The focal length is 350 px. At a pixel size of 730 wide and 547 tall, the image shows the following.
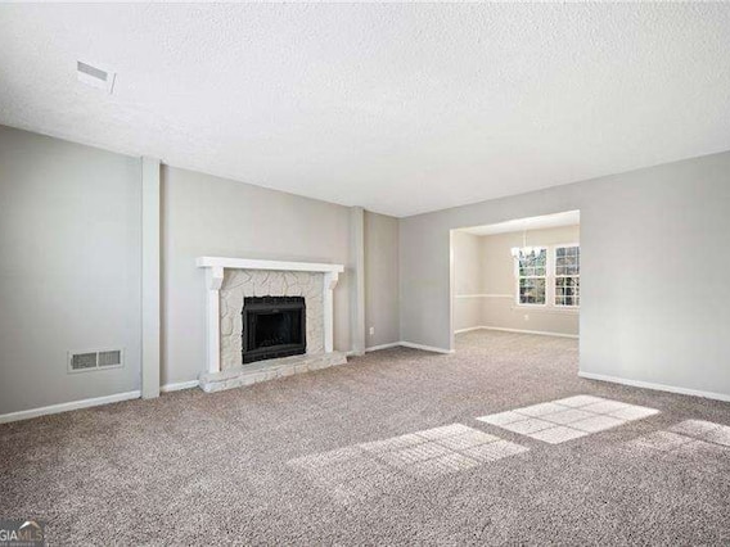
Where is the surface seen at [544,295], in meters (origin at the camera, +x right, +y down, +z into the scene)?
(4.16, 0.52, 8.05)

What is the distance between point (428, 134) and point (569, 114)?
1.07 meters

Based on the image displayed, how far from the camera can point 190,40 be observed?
1.89m

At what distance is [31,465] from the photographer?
226 cm

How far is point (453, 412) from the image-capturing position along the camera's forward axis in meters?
3.09

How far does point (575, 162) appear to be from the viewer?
11.9 feet

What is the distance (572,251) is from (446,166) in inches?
212

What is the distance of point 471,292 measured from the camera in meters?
8.92

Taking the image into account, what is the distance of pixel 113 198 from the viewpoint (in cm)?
354

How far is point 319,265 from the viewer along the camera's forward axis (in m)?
5.01

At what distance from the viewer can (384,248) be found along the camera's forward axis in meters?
6.38

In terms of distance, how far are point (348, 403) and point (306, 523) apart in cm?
171

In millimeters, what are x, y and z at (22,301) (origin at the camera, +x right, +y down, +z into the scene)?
(-2879, 233, 3069)

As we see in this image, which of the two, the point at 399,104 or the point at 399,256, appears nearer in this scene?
the point at 399,104

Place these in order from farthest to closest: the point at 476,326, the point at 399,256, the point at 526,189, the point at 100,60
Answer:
the point at 476,326 → the point at 399,256 → the point at 526,189 → the point at 100,60

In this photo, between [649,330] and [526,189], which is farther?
[526,189]

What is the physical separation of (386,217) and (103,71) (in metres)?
4.67

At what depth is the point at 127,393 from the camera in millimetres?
3580

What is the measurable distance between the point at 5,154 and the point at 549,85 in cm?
425

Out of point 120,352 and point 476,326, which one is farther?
point 476,326

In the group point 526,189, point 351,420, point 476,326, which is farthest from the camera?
point 476,326

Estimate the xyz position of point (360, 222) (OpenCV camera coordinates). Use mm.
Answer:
(-62, -827, 5759)

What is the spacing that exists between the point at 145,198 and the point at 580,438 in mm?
4407
